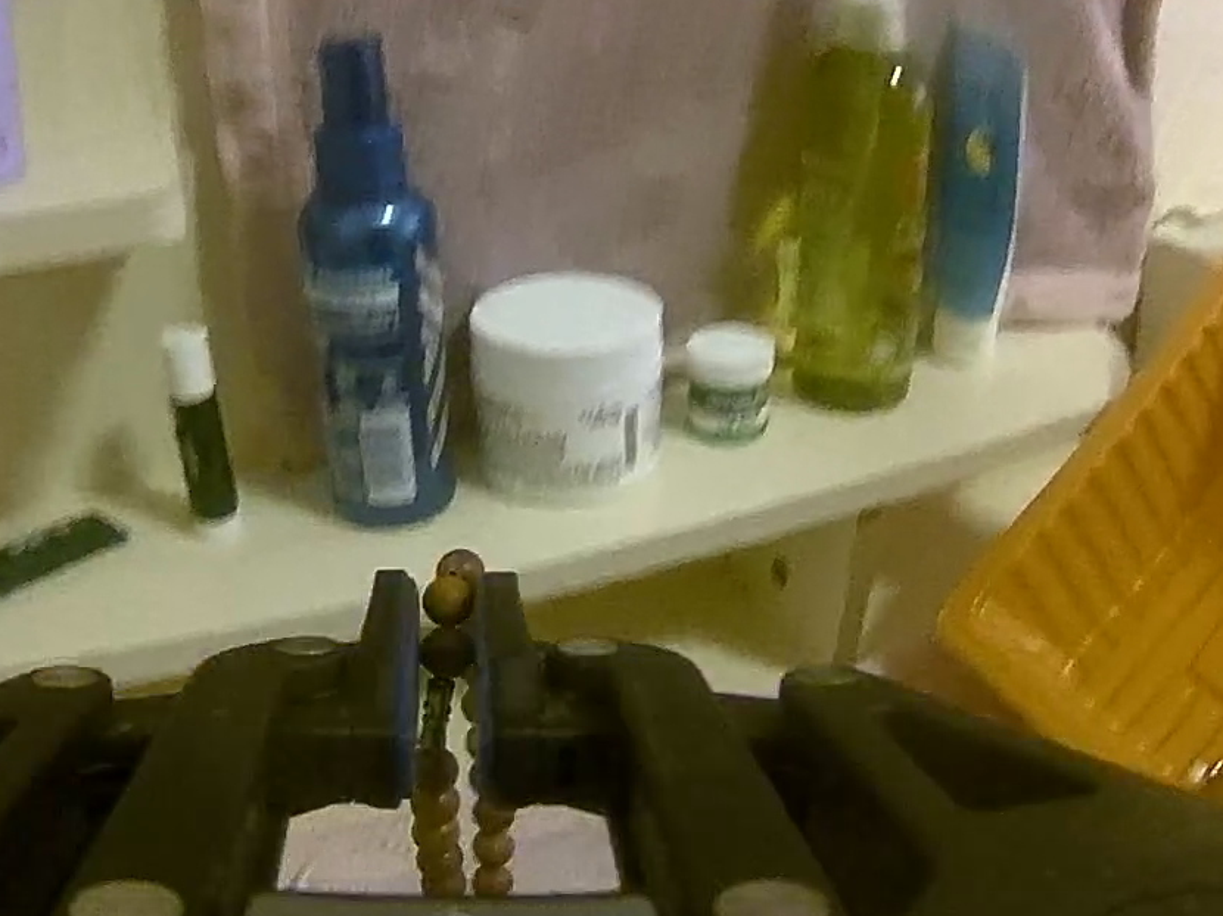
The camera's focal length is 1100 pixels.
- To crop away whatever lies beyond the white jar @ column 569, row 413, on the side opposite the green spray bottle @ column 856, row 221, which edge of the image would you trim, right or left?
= left
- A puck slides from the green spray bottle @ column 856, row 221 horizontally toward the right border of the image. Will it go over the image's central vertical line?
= no
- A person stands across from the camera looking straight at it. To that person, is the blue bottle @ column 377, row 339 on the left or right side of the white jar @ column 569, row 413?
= right
